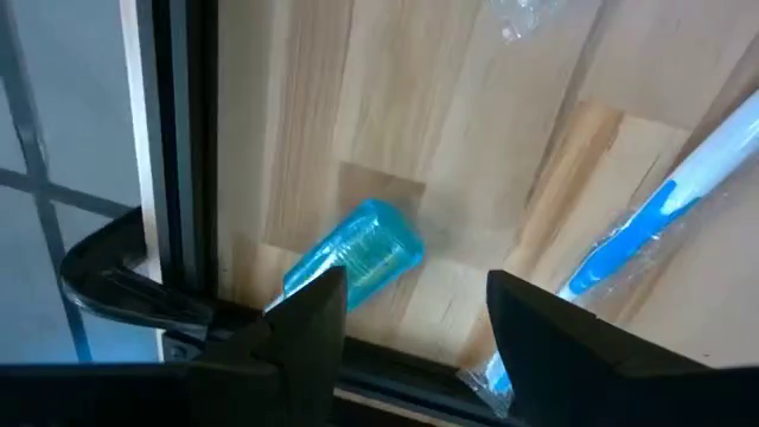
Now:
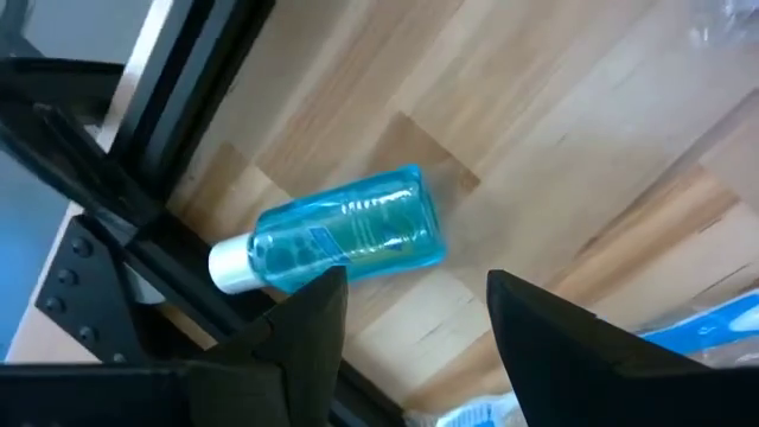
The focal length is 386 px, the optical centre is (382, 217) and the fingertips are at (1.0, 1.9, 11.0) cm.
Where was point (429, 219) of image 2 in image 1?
[397, 236]
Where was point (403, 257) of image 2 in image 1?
[396, 266]
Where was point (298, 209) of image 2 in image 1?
[308, 263]
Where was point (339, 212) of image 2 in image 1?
[333, 258]
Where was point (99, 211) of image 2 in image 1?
[176, 326]
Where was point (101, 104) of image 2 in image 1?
[140, 245]
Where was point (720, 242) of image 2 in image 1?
[626, 151]
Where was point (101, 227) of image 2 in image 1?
[183, 334]
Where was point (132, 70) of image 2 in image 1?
[146, 212]
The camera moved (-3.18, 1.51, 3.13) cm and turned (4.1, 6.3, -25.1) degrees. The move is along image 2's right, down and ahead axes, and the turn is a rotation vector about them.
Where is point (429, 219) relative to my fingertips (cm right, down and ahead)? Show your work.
Match in image 1: (397, 236)
Lens distortion: small
Without the rotation = (397, 236) rotated by (-4.1, -6.3, 25.1) degrees = (340, 258)
Parallax in x = 340 - 429 = -89 px
Pixels from centre = 340 - 382 = -42 px
Depth = (focal length * move right - pixels from centre * move ahead) / parallax = (386 * (-3.18) - (-42) * 3.13) / (-89) = (-1227.48 - (-131.46)) / (-89) = -1096.02 / (-89) = 12.3 cm
Right of the camera = (x - centre x) * depth / focal length = (429 - 382) * 12.3 / 386 = 1.5 cm
Down from the camera = (y - centre y) * depth / focal length = (219 - 217) * 12.3 / 386 = 0.1 cm
Offset = (right, down, depth) - fingertips = (1.5, 0.1, 12.3) - (1.0, 1.9, 11.0) = (0.5, -1.8, 1.3) cm
Between the fingers? no
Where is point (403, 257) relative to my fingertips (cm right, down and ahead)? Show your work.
Match in image 1: (396, 266)
Lens distortion: small
Without the rotation = (396, 266) rotated by (-4.1, -6.3, 25.1) degrees = (326, 286)
Parallax in x = 326 - 403 = -77 px
Pixels from centre = 326 - 382 = -56 px
Depth = (focal length * move right - pixels from centre * move ahead) / parallax = (386 * (-3.18) - (-56) * 3.13) / (-77) = (-1227.48 - (-175.28)) / (-77) = -1052.2 / (-77) = 13.7 cm
Right of the camera = (x - centre x) * depth / focal length = (403 - 382) * 13.7 / 386 = 0.7 cm
Down from the camera = (y - centre y) * depth / focal length = (257 - 217) * 13.7 / 386 = 1.4 cm
Offset = (right, down, depth) - fingertips = (0.7, 1.4, 13.7) - (1.0, 1.9, 11.0) = (-0.3, -0.5, 2.7) cm
Between the fingers? no
